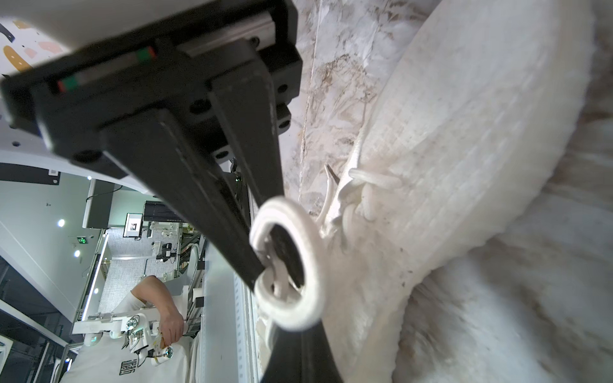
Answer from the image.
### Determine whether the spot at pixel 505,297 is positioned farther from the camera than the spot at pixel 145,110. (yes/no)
Yes

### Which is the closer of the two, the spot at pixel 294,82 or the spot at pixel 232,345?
The spot at pixel 294,82

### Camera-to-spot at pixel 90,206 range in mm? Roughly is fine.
756 millimetres

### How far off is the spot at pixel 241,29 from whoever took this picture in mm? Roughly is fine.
79 millimetres

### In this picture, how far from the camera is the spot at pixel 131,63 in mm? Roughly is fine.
65 millimetres

